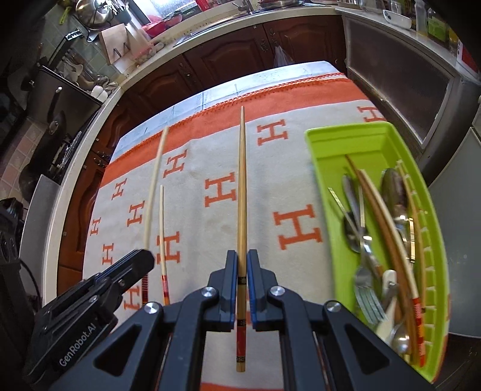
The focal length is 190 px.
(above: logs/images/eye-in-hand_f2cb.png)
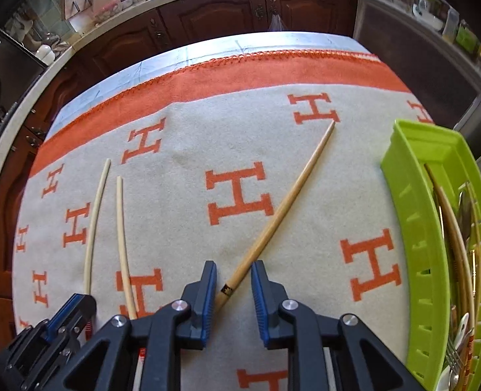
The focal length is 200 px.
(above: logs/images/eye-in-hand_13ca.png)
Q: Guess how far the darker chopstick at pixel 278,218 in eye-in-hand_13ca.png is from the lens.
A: 13.5cm.
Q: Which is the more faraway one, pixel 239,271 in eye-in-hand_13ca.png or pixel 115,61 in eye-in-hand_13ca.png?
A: Pixel 115,61 in eye-in-hand_13ca.png.
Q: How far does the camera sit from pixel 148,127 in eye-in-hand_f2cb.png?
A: 42.9cm.
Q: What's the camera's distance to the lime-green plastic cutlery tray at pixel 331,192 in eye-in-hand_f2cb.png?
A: 18.8cm.
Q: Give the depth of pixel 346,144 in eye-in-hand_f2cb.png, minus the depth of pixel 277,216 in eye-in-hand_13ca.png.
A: 5.2cm.
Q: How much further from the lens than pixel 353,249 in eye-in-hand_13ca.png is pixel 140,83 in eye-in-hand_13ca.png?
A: 12.8cm.
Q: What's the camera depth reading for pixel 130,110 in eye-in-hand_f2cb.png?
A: 69.3cm.
